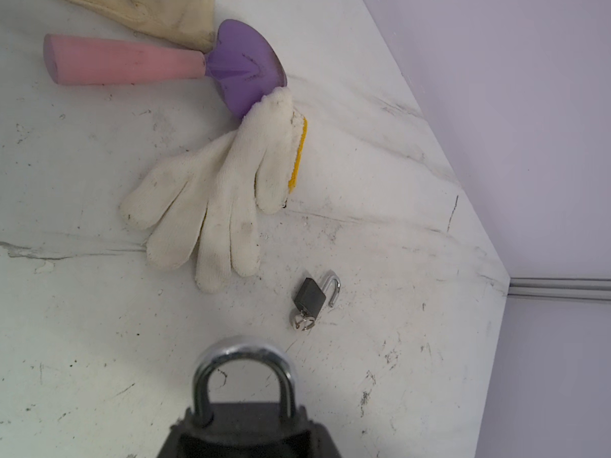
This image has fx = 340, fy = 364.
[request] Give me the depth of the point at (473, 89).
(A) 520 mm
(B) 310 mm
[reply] A
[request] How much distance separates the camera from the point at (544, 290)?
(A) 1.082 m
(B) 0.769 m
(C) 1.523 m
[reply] B
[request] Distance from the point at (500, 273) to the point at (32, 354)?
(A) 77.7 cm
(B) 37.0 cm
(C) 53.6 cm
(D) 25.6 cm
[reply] A
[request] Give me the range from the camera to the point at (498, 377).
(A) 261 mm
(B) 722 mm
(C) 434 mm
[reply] B
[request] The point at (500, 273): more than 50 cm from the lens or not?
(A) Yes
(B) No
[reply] A
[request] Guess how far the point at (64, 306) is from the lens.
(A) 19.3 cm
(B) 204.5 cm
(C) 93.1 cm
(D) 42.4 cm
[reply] A
